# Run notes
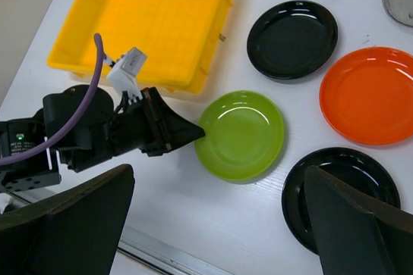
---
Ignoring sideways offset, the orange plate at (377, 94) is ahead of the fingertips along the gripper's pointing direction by 243 millimeters.
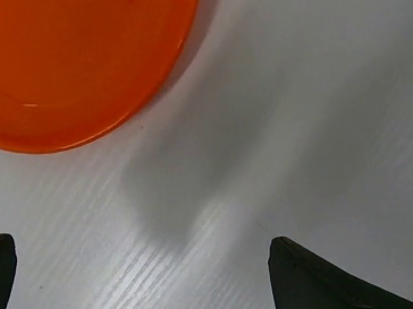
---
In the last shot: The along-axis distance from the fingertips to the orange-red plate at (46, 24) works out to 106 millimeters.
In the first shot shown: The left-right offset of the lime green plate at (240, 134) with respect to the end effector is 22 millimeters to the right.
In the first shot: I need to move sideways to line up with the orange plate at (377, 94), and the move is 221 millimeters to the right.
